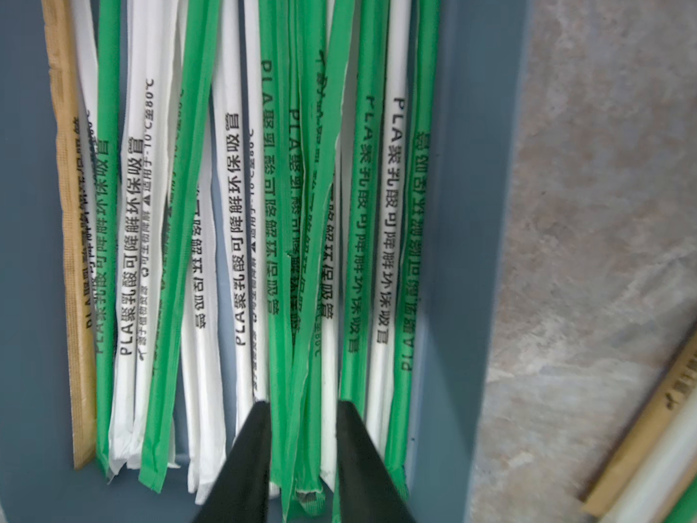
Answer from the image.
[INFO] Vertical fingertip aim correction toward the blue-grey storage box at pixel (6, 244) (wrist cam): up
[INFO] forward TCP travel left to the blue-grey storage box at pixel (6, 244): 2 inches
[INFO] lateral correction for the blue-grey storage box at pixel (6, 244): left
